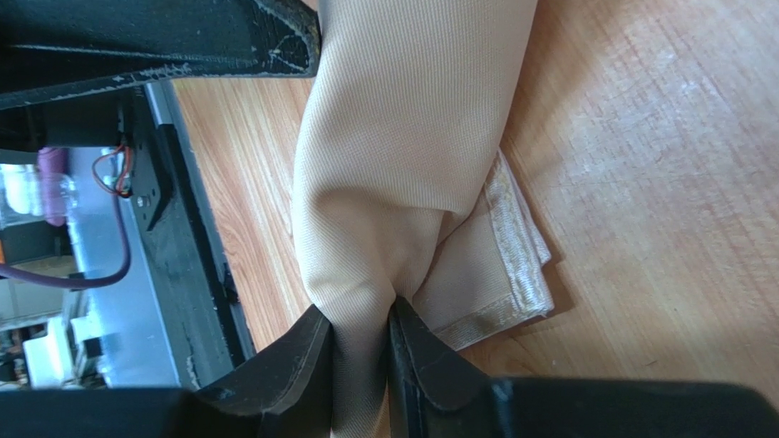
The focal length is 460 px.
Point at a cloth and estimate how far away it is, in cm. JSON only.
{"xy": [415, 229], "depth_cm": 12.8}
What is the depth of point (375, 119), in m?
0.113
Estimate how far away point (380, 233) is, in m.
0.125
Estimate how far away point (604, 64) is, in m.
0.099
